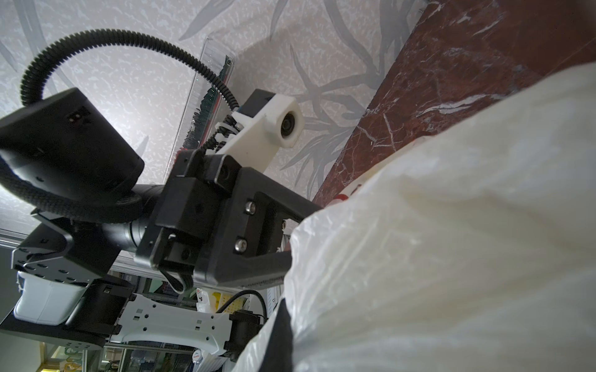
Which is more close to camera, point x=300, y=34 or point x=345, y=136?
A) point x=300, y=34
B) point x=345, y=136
A) point x=300, y=34
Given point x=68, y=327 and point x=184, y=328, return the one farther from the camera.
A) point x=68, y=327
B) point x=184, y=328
B) point x=184, y=328
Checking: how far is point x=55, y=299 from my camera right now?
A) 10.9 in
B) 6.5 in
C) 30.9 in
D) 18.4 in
A) 10.9 in
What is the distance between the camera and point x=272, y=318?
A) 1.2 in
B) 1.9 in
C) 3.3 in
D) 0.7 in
C) 3.3 in
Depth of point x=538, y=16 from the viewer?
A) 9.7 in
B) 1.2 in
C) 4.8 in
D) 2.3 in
A) 9.7 in
